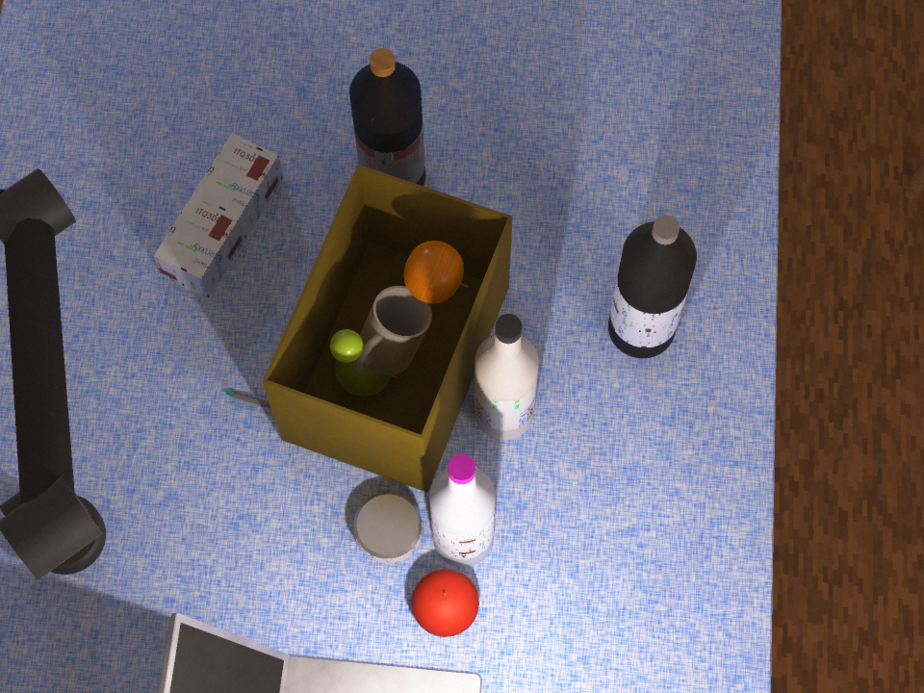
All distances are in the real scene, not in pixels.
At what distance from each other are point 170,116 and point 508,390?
2.224 ft

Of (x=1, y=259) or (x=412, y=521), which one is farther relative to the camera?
(x=1, y=259)

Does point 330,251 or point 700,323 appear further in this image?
point 700,323

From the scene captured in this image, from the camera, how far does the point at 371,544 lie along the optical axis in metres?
2.145

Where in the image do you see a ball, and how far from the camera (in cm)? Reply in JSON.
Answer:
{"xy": [346, 346], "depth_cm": 207.1}

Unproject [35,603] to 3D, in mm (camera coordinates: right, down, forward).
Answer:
(-527, 317, 2156)

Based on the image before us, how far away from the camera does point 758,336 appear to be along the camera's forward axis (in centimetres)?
227.7

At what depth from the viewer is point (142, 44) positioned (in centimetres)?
243.7

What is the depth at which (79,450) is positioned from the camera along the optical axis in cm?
222.6

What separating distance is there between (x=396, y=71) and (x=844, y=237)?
1.504m

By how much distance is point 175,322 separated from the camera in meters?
2.288

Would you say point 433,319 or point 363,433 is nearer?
point 363,433

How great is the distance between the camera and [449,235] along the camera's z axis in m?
2.209

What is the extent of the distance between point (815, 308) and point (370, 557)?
4.655ft

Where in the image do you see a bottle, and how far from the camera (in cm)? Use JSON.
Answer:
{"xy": [462, 512], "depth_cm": 197.5}

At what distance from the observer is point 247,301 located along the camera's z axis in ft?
7.540

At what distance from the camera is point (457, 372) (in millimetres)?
2094

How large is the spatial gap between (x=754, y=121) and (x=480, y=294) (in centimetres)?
55.6

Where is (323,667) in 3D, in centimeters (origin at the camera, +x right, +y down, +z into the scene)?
(-16.7, 38.9, 211.4)
